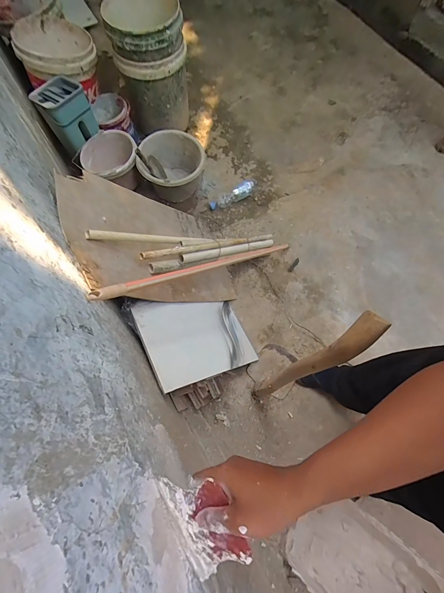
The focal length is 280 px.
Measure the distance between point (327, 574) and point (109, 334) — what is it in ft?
1.63

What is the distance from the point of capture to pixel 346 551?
0.38 meters

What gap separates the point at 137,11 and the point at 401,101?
1632 mm

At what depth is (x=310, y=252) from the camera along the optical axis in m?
1.31

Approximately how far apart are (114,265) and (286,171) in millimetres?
1194

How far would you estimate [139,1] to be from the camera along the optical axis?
3.829 feet

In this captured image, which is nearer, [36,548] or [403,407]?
[36,548]

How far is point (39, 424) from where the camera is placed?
0.23m

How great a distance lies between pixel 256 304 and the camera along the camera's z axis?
120.3 centimetres

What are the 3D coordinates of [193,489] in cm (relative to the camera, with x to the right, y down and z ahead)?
(-3.4, 23.0, 33.4)

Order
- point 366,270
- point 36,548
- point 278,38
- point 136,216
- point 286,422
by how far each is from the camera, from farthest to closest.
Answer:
1. point 278,38
2. point 366,270
3. point 286,422
4. point 136,216
5. point 36,548

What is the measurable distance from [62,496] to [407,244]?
1.59m

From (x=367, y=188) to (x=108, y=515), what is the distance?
66.52 inches

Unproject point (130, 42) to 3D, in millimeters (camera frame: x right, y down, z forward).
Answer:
(-366, -1011, 1114)

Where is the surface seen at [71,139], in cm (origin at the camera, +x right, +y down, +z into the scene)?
(-68.0, -70.8, 126.3)

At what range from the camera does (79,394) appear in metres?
0.32

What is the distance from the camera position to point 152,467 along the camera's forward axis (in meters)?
0.39

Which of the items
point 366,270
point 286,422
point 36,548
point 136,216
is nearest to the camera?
point 36,548

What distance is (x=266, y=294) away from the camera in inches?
47.95

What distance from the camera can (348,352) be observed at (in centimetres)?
39.0

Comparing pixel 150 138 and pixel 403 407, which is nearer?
pixel 403 407

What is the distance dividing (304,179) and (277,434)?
1244 millimetres

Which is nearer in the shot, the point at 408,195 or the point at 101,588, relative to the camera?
the point at 101,588
